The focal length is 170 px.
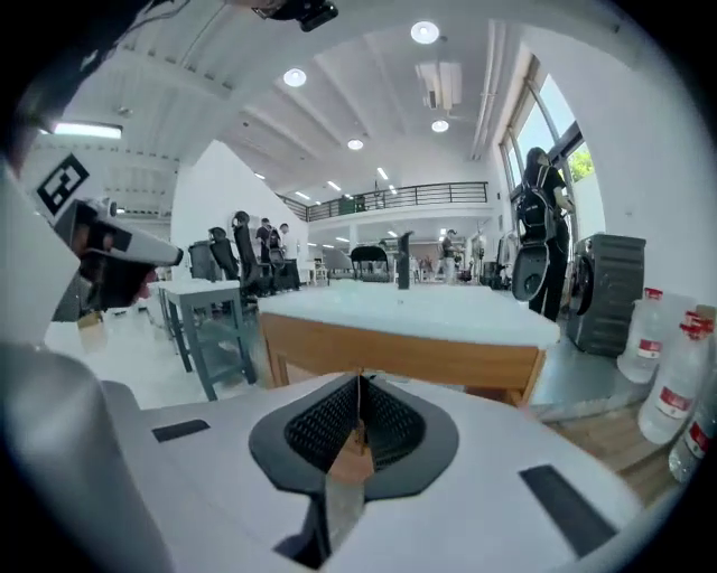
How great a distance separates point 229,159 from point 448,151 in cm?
695.7

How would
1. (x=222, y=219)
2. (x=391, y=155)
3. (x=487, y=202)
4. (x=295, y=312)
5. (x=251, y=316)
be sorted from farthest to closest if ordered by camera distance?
(x=391, y=155), (x=487, y=202), (x=222, y=219), (x=251, y=316), (x=295, y=312)

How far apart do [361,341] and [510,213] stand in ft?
19.528

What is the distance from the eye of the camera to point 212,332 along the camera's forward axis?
3.029 feet

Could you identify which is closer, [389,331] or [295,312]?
[389,331]

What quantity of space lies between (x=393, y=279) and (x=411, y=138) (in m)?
6.503

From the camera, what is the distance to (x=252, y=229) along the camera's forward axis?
3.585 m

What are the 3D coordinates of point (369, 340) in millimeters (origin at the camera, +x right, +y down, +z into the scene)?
(13, 86, 269)

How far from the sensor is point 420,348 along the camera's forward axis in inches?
9.29

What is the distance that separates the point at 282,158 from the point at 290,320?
9.047 metres

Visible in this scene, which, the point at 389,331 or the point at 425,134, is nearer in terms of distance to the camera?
the point at 389,331

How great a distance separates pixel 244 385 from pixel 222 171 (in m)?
4.156

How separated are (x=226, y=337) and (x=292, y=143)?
25.904 feet

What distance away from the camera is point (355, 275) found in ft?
6.891

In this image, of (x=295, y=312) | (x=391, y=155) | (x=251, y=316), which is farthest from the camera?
(x=391, y=155)

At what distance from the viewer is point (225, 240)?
64.32 inches

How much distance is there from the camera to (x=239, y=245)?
145.6 cm

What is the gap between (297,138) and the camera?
5227mm

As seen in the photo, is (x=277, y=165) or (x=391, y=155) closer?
(x=391, y=155)

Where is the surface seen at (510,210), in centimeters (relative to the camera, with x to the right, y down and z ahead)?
(431.0, -222.3, 371.2)

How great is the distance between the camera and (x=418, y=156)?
5.336 meters

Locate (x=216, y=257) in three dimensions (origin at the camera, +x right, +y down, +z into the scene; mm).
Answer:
(-1772, -367, 1704)

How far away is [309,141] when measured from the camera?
556.1 centimetres
